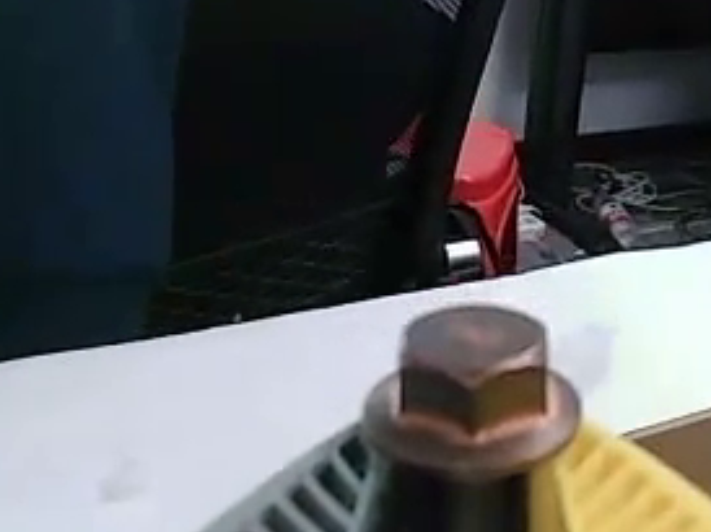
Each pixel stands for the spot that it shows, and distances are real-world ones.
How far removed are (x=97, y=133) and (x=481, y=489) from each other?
62.1 cm

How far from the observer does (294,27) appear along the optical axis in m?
0.79

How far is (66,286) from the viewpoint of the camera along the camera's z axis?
0.74 m

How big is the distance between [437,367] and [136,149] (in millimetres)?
632

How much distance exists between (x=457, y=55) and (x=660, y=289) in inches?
10.46

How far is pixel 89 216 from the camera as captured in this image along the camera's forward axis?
0.72 m

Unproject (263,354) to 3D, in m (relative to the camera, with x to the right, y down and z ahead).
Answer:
(-0.048, 0.047, 0.643)

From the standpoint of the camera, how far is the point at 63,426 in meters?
0.59

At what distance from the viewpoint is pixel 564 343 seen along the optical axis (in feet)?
2.25

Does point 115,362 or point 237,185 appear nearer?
point 115,362

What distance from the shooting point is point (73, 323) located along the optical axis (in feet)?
2.50

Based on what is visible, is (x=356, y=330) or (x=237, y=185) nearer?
(x=356, y=330)

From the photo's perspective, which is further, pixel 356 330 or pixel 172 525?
pixel 356 330

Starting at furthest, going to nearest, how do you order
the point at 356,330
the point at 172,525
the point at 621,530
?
the point at 356,330 → the point at 172,525 → the point at 621,530

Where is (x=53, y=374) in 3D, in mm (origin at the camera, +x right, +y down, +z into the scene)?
(-151, 54, 634)

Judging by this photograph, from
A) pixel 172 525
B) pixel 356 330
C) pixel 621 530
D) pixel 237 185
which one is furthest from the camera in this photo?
pixel 237 185

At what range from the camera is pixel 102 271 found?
742 mm

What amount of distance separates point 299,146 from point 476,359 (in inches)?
29.87

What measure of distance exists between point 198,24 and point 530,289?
26.9 cm

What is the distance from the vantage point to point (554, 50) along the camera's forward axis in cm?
234.6

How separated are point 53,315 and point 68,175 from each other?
95 millimetres

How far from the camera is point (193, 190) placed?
82.2cm

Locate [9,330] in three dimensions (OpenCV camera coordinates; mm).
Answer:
(-208, 38, 763)
